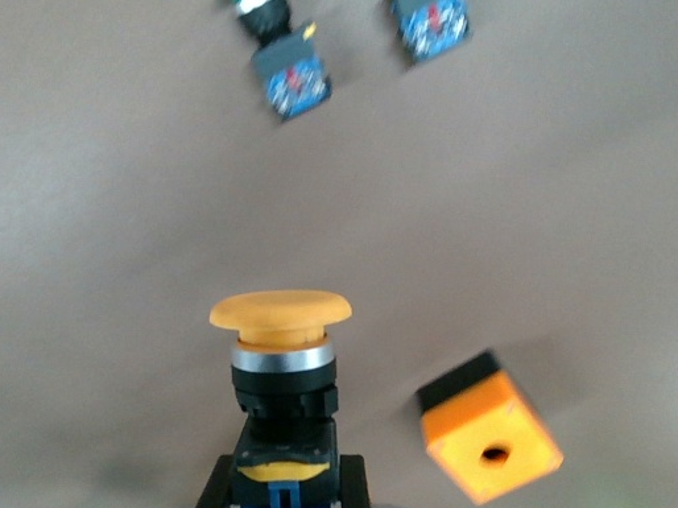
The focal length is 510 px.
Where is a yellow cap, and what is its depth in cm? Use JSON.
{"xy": [277, 319], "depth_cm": 13.6}
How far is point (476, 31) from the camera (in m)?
0.297
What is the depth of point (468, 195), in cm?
34.5
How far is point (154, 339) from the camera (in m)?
0.406
